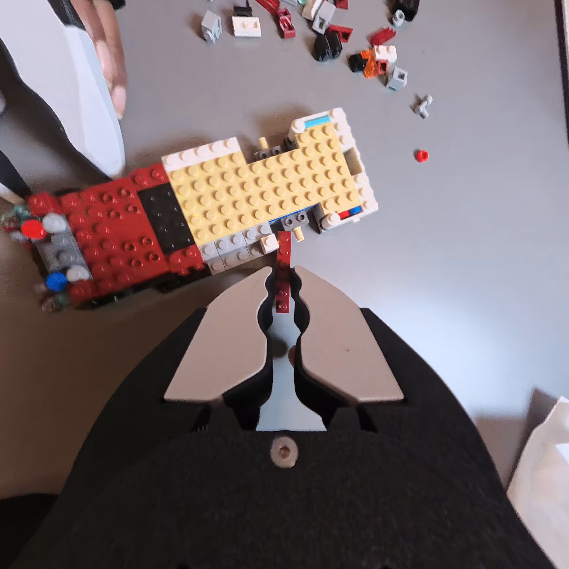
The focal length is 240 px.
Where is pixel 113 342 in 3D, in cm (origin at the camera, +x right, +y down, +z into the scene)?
(-9.6, 3.3, 13.5)

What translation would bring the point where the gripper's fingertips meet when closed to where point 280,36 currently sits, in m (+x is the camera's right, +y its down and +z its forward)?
(-0.003, -0.152, 0.010)

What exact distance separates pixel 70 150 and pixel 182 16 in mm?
105

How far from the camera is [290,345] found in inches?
6.06

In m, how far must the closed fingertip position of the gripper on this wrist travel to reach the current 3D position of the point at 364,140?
0.109

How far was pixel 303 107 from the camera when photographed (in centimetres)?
15.7

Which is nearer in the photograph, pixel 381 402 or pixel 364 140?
pixel 381 402

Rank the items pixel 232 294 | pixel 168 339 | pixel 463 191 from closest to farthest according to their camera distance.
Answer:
pixel 168 339
pixel 232 294
pixel 463 191

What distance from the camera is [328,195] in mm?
138

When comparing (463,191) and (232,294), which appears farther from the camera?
(463,191)

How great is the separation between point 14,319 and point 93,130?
106 mm

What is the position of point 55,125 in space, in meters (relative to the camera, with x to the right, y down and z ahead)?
(-0.125, -0.087, 0.131)

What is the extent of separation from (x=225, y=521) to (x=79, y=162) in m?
0.176

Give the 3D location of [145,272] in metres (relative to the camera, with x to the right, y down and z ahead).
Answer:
(-0.067, -0.006, 0.115)

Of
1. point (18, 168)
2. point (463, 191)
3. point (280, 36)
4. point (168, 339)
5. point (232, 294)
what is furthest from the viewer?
point (463, 191)

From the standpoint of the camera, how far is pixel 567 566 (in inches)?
5.50

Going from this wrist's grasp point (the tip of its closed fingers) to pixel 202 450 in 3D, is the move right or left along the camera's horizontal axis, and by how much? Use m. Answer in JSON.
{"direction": "left", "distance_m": 0.017}

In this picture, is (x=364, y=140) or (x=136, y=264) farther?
(x=364, y=140)

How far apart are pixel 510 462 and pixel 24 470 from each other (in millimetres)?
319

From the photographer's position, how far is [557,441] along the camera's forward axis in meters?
0.169

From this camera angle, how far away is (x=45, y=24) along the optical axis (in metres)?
0.081

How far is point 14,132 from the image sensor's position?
0.127 meters

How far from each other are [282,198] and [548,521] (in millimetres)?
261

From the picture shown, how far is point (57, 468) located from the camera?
0.421 ft

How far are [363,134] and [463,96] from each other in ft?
0.298

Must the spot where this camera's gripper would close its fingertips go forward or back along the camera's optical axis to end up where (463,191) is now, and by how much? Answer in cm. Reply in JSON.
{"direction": "forward", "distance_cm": 3.5}

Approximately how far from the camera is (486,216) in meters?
0.183
